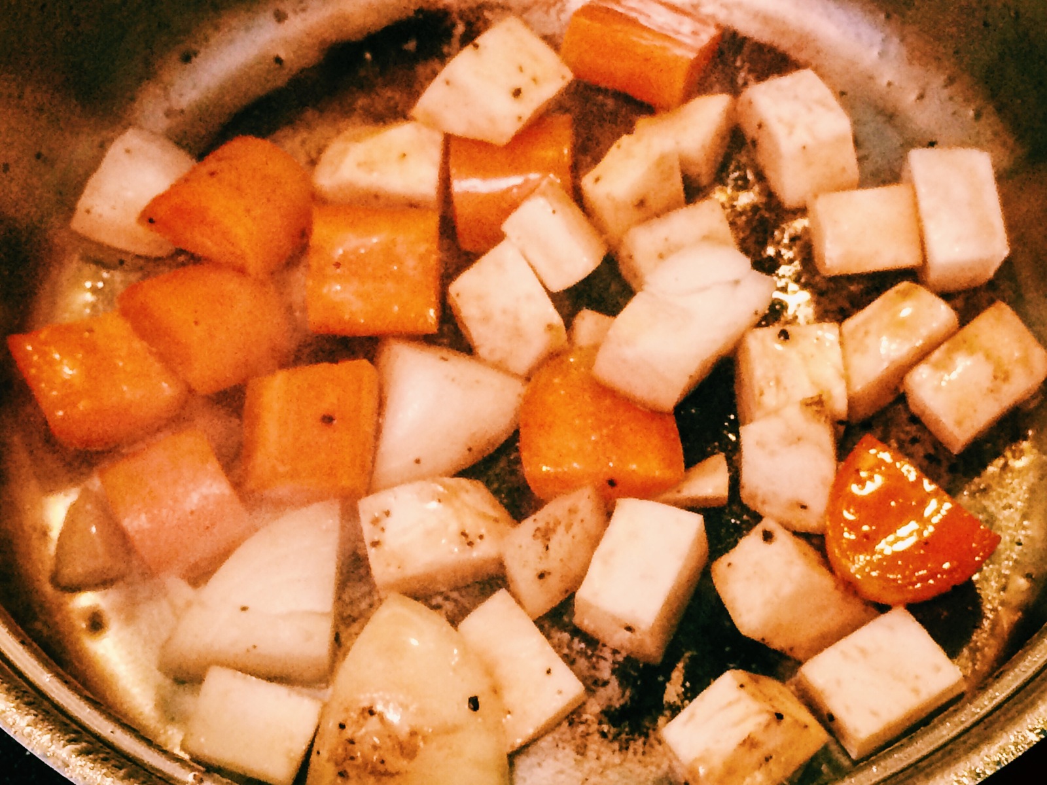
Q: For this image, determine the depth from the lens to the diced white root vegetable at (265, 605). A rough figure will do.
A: 17 centimeters
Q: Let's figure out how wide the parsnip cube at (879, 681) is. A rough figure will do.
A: 2 centimeters
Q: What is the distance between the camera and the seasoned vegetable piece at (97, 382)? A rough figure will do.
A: 17 centimeters
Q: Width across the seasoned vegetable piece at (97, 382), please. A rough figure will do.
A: 2 centimeters
